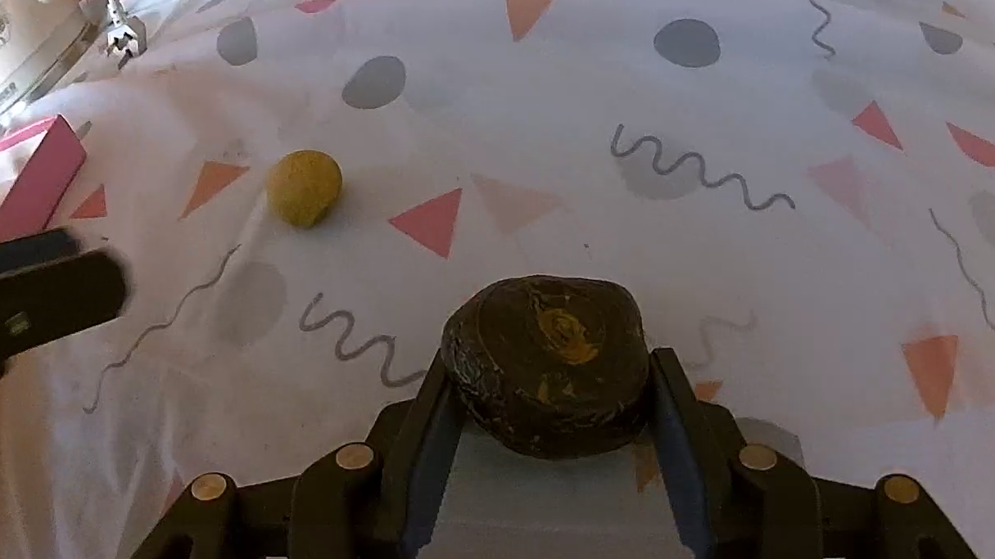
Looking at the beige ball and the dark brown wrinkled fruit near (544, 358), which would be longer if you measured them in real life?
dark brown wrinkled fruit

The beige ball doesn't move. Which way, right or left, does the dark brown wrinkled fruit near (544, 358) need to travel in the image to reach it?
left

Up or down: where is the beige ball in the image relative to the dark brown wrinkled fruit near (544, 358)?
up

